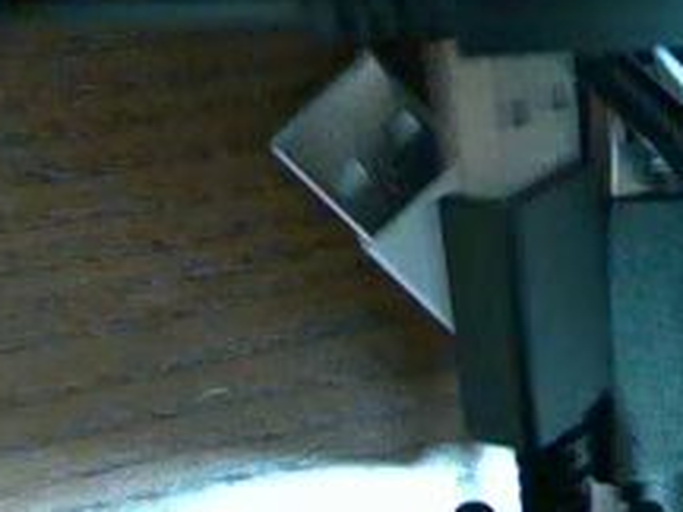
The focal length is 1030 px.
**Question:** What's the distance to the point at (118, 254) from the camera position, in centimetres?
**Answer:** 9.6 cm

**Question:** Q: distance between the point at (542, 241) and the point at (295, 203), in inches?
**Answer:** 1.0 in

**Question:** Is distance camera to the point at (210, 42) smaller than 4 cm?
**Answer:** no

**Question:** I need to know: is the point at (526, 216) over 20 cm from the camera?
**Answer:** no

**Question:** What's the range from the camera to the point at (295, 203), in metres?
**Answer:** 0.096 m

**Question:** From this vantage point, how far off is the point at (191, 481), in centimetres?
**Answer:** 10.5 cm

